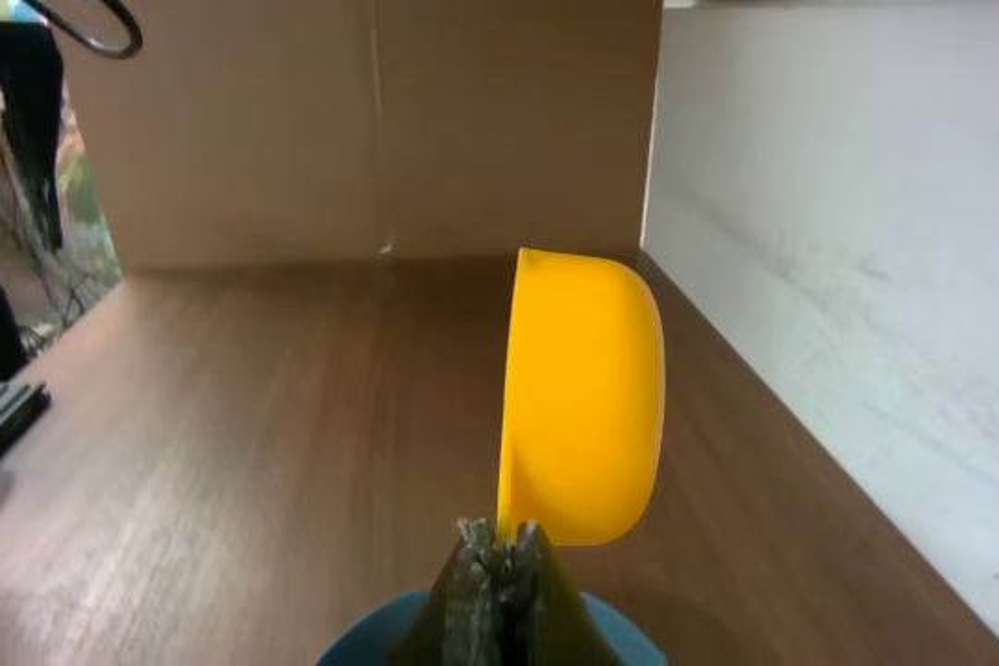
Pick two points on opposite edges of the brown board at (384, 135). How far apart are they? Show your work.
Actual size ≈ 82.4 cm
Endpoints: (84, 135), (653, 135)
Apparent size = 653 - 84 = 569 px
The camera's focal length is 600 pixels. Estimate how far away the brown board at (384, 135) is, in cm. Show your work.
Distance from the camera = focal length × actual size / apparent size = 600 × 82.4 / 569 = 86.9 cm
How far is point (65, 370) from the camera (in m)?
0.656
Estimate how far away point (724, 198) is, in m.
0.727
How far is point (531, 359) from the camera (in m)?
0.109
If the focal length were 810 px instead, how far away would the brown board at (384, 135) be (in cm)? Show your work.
Distance from the camera = focal length × actual size / apparent size = 810 × 82.4 / 569 = 117.3 cm
